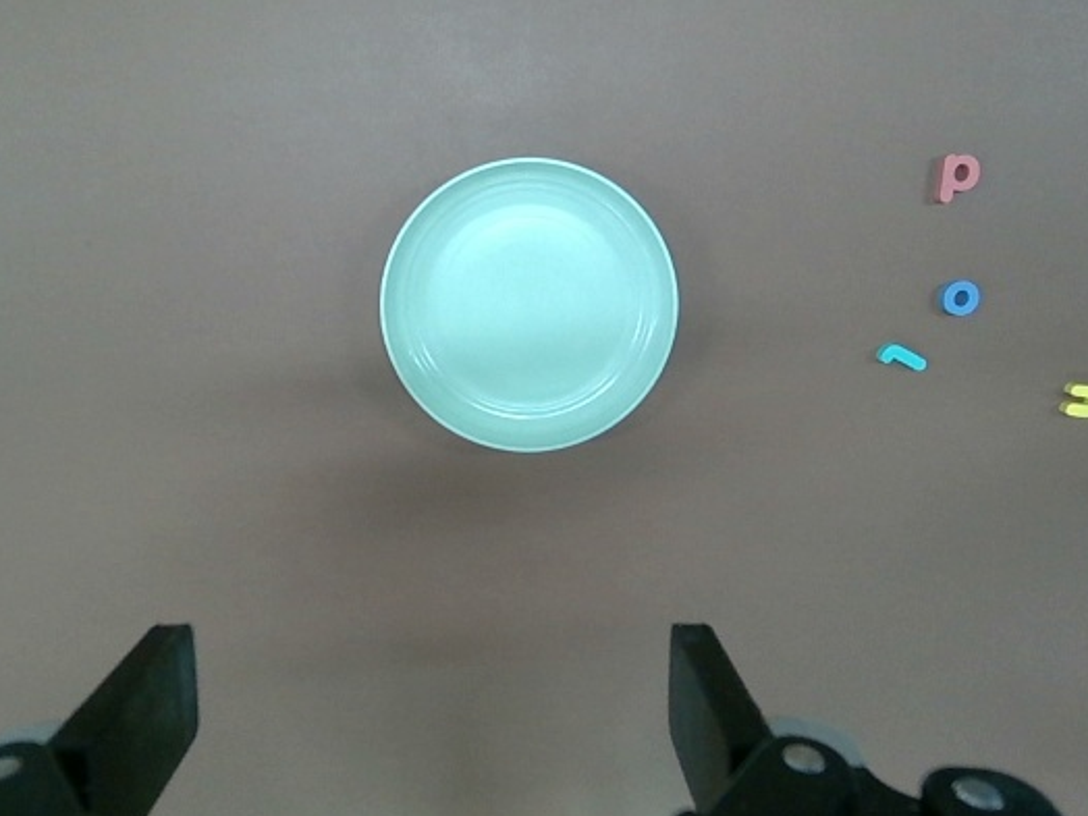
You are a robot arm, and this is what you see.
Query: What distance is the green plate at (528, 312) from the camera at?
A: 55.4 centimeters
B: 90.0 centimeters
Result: A
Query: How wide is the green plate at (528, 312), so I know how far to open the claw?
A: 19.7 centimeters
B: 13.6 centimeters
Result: A
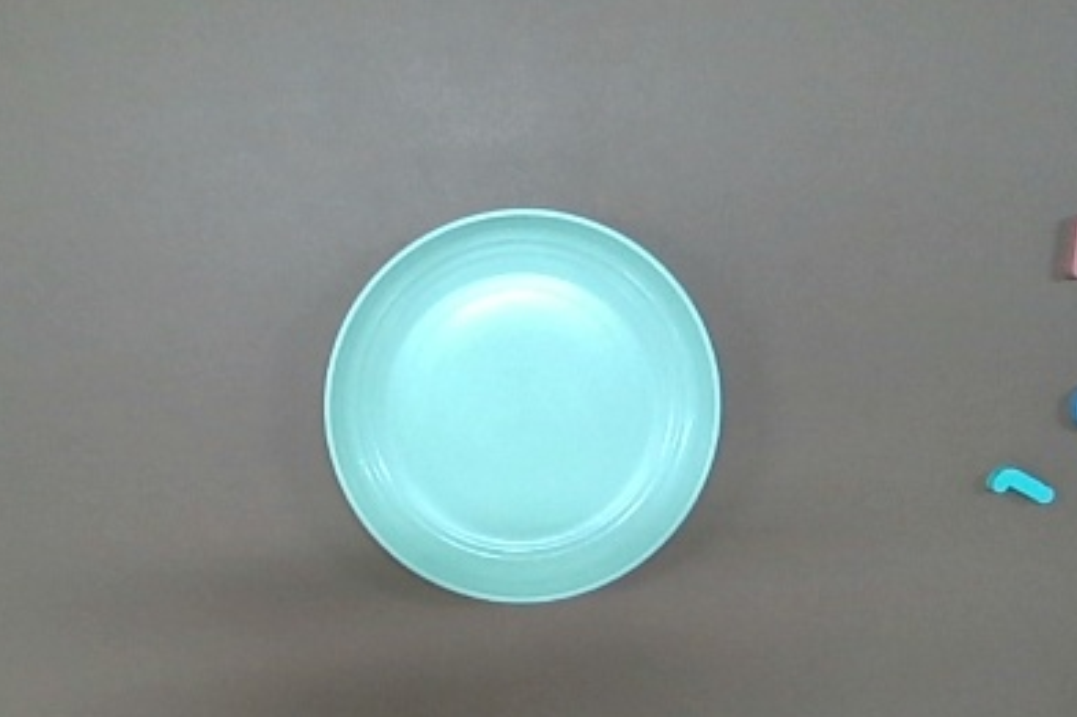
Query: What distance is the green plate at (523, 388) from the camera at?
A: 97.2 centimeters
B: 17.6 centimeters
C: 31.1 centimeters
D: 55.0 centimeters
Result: D
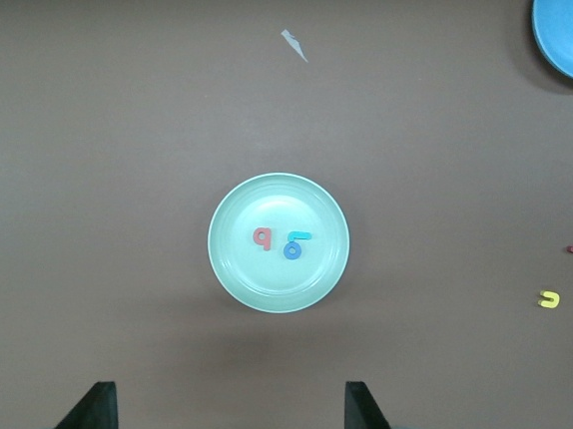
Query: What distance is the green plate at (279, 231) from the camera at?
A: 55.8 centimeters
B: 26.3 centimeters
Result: A
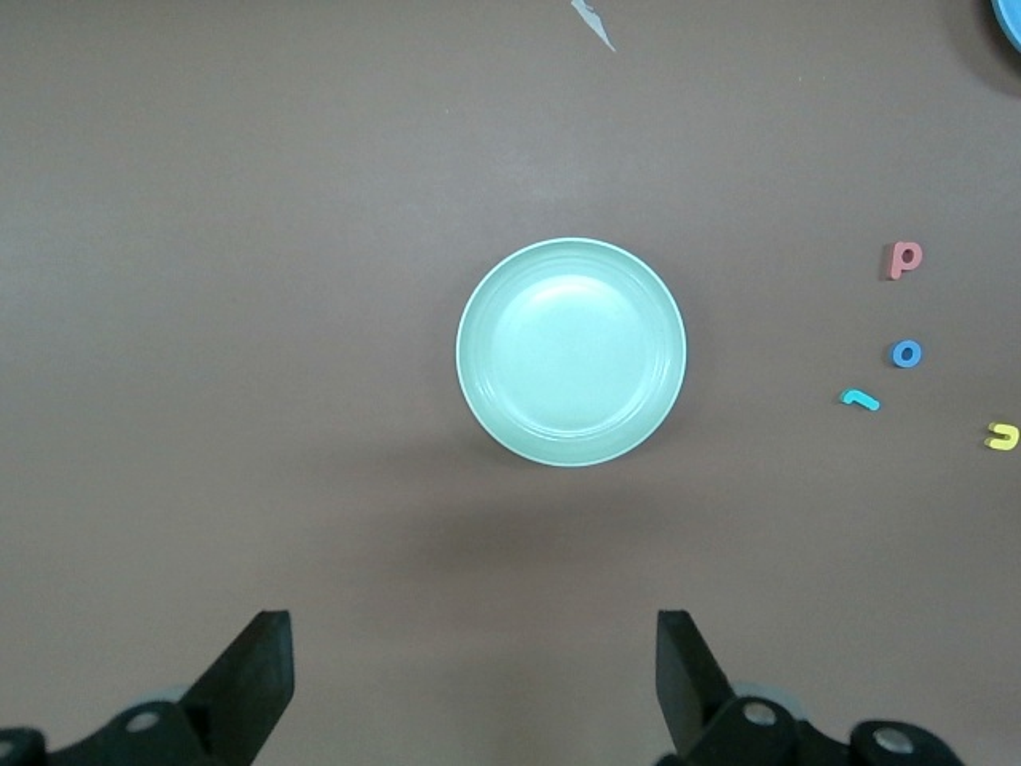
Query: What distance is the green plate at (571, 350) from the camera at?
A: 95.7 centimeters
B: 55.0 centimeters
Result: B
